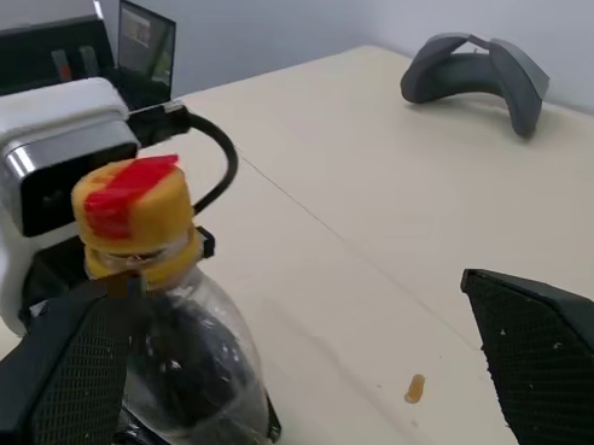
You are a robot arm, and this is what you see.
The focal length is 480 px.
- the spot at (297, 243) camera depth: 419 mm.
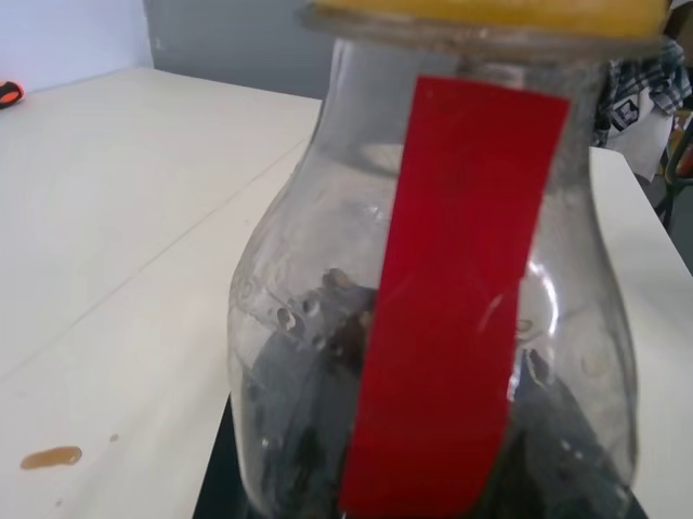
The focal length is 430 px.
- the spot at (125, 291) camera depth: 264 mm.
